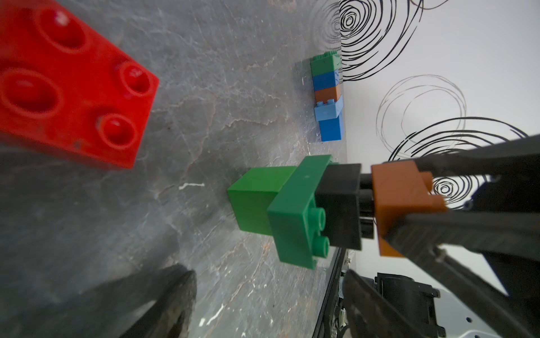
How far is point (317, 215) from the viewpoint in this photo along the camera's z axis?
0.09 metres

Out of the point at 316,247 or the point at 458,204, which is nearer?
the point at 316,247

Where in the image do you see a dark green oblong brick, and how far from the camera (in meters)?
[295, 216], 0.083 meters

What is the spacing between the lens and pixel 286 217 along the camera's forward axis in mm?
85

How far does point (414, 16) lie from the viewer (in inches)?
18.46

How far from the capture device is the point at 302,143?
0.24 metres

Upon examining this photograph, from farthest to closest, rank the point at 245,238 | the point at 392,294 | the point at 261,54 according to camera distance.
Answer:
the point at 392,294 > the point at 261,54 > the point at 245,238

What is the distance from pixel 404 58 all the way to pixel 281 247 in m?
0.62

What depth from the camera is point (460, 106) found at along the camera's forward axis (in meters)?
0.47

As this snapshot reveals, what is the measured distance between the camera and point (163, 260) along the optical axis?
0.280 feet

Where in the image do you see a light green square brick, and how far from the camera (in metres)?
[256, 202], 0.114 metres

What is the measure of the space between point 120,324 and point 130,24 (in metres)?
0.11

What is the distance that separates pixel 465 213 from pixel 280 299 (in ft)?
0.54

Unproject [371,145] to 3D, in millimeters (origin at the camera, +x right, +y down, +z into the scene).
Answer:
(316, -73, 576)

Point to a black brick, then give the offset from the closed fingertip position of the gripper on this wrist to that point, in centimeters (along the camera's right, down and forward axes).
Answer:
(338, 204), offset (3.3, -3.6, -0.7)

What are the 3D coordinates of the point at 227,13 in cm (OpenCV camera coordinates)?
(-2.7, -9.8, 12.6)

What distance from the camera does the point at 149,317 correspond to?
6.4 centimetres

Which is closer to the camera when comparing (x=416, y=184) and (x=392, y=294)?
(x=416, y=184)

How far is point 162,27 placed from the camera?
0.287 ft

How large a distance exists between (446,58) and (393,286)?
1.681 ft
